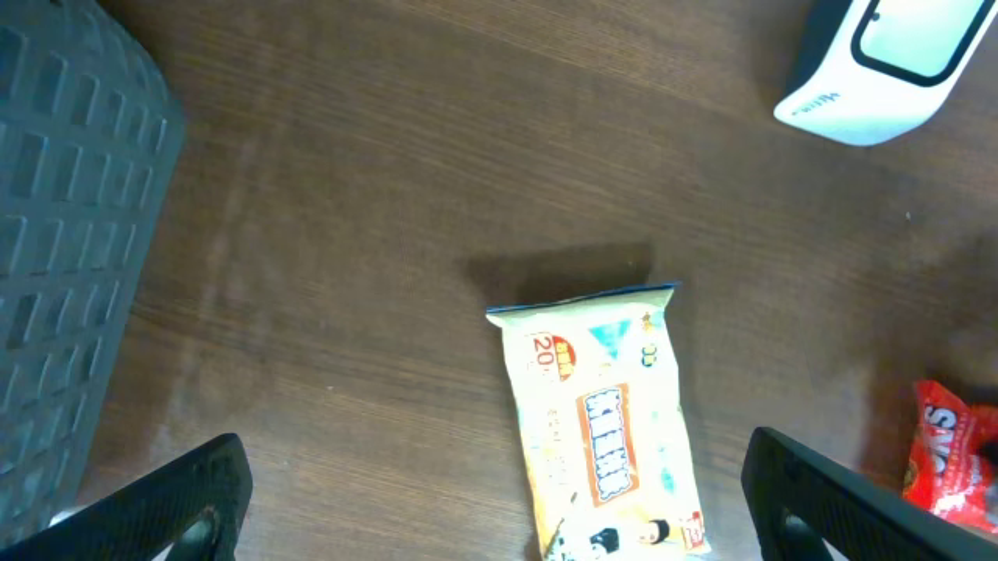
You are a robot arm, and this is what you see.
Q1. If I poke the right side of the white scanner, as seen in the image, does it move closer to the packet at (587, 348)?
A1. yes

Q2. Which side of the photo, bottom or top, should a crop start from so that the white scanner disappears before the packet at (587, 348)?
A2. top

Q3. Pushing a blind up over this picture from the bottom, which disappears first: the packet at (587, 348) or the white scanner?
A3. the packet

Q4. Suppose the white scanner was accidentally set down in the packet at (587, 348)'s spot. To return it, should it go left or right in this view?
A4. right

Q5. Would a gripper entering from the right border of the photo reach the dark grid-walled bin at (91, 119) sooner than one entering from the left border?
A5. no

